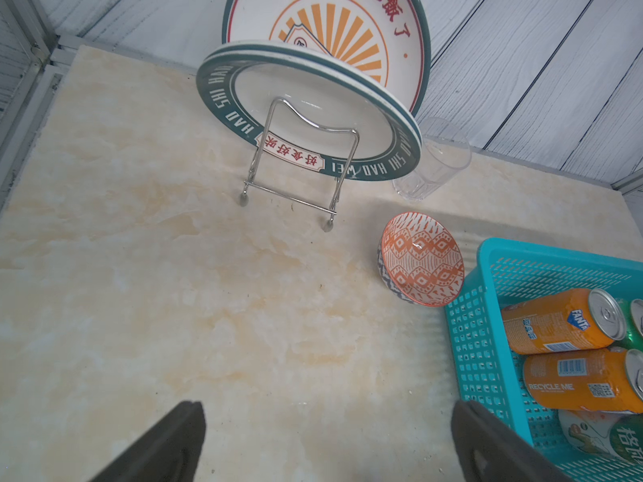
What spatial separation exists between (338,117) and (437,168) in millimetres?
179

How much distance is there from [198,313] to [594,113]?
0.721m

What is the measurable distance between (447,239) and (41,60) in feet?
1.847

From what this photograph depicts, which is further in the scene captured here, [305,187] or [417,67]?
[305,187]

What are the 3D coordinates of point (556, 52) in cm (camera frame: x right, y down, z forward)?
(34.7, -26.2, 41.5)

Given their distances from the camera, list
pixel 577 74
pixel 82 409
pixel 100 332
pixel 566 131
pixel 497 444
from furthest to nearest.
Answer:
pixel 566 131 → pixel 577 74 → pixel 100 332 → pixel 82 409 → pixel 497 444

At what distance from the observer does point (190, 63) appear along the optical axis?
408 mm

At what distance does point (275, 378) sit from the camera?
271mm

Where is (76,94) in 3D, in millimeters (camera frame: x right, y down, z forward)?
(-291, -162, 326)

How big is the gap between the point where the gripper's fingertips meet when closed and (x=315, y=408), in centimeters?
20.9

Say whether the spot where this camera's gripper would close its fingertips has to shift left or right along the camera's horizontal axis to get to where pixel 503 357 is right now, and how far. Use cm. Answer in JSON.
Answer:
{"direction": "right", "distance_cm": 16.9}

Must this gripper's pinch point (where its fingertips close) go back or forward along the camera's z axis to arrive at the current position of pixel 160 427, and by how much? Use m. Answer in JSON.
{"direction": "back", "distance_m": 0.019}

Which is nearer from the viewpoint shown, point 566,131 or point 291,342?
point 291,342

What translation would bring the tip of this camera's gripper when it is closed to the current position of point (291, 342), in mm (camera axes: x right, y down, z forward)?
(-32, 50, 196)

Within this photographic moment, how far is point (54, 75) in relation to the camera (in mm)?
342

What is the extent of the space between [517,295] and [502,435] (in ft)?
1.330

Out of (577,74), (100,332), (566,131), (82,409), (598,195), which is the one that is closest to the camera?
(82,409)

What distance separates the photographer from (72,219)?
10.67 inches

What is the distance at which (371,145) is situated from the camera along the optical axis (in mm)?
271

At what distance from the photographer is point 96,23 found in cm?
36.3

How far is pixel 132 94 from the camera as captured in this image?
34.8 centimetres

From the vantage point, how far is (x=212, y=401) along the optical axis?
247mm

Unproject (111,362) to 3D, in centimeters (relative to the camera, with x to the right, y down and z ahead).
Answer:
(-18.8, 10.2, 23.5)

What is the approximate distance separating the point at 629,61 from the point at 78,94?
2.543ft

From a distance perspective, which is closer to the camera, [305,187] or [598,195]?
[305,187]

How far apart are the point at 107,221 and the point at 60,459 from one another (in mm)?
195

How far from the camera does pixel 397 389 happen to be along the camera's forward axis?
12.06 inches
